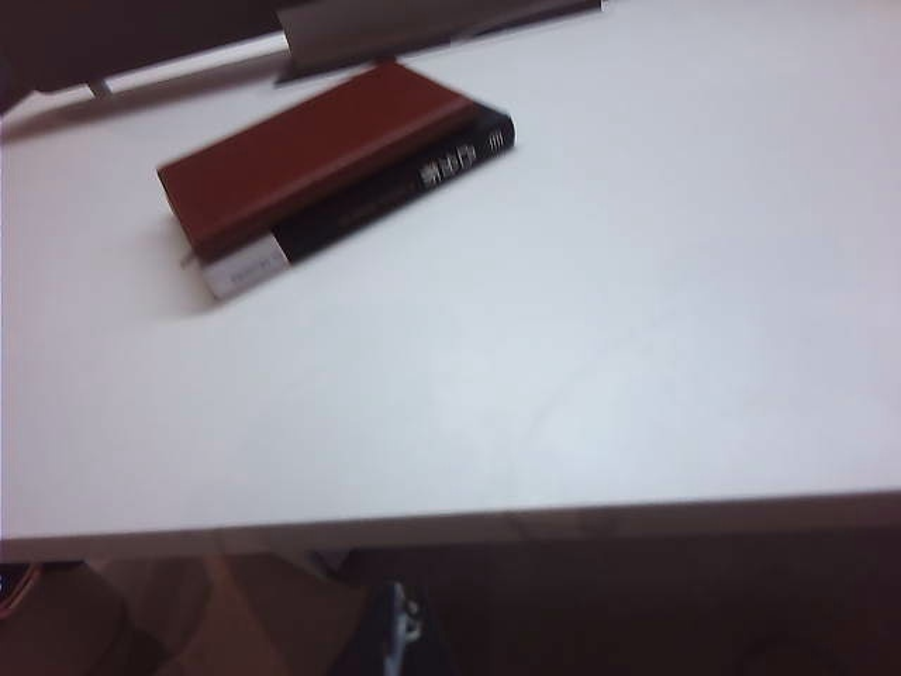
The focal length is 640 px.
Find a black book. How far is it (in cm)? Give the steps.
Position in the image: (304, 233)
Endpoints: (211, 289), (509, 118)
Size in pixels = √((509 − 211)² + (289 − 118)²) = 344 px
Real size ≈ 24.4 cm
Distance = focal length × real size ÷ size in pixels = 640 × 24.4 ÷ 344 = 45.4 cm
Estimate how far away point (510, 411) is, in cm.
30.0
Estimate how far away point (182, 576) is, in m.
1.209
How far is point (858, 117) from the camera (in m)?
0.397
